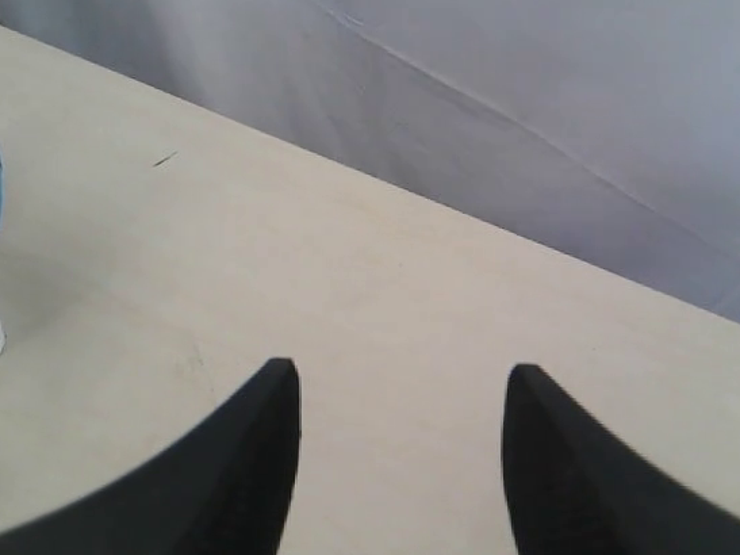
deeper object, the surface at (597,113) vs the surface at (218,278)	surface at (597,113)
deeper object, the surface at (328,371) vs the surface at (664,156)	surface at (664,156)
deeper object, the surface at (230,351) vs the surface at (179,192)	surface at (179,192)
the surface at (119,282) range from camera (centimeters)	42.8
